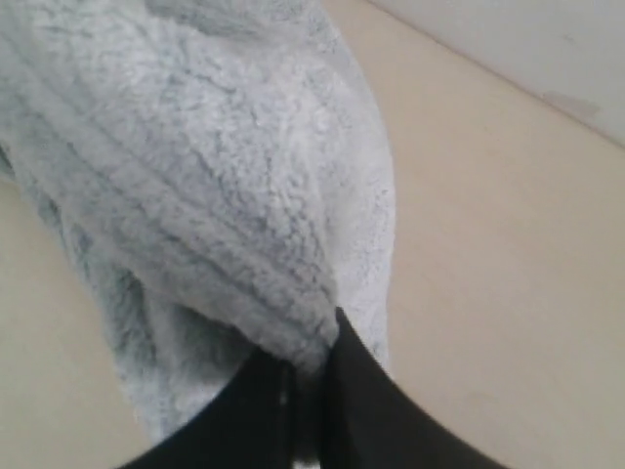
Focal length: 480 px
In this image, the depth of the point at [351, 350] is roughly 0.095 metres.
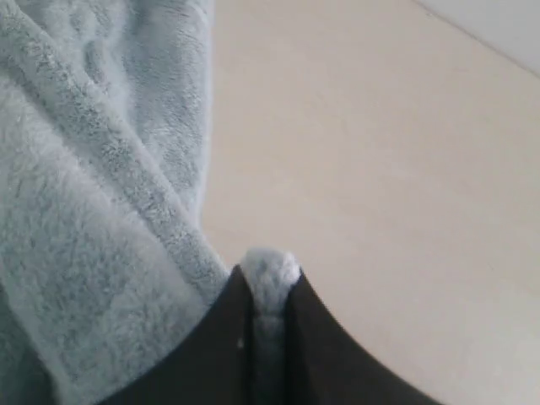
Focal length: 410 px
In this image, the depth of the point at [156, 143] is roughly 0.236 metres.
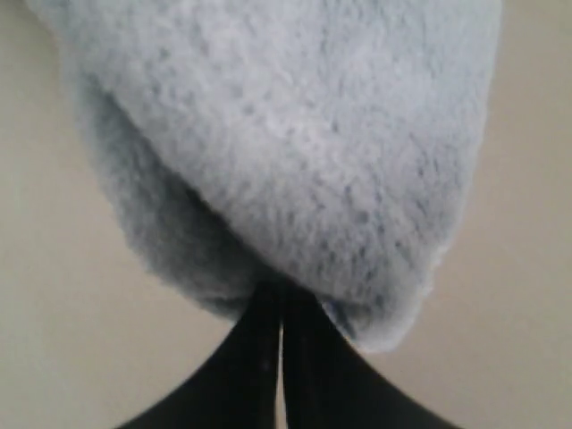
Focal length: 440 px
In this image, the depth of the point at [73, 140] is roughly 0.176 metres.
